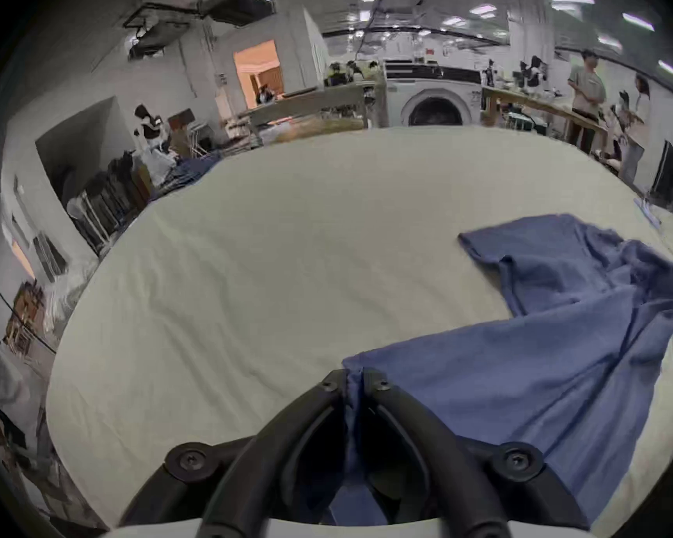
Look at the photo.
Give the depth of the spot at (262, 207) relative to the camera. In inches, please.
15 inches
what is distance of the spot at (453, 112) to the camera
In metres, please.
0.98 metres
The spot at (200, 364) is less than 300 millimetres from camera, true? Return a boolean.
true
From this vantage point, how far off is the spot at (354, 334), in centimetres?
19 centimetres
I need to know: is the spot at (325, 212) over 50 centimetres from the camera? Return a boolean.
false
